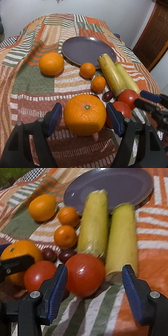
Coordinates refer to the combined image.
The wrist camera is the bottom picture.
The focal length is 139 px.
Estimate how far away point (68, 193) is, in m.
0.30
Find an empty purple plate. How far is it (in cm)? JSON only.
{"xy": [120, 180], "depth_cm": 28.8}
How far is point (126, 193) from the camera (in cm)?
25.4
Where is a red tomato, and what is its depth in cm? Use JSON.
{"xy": [84, 274], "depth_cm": 12.6}
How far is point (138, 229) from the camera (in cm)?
18.8
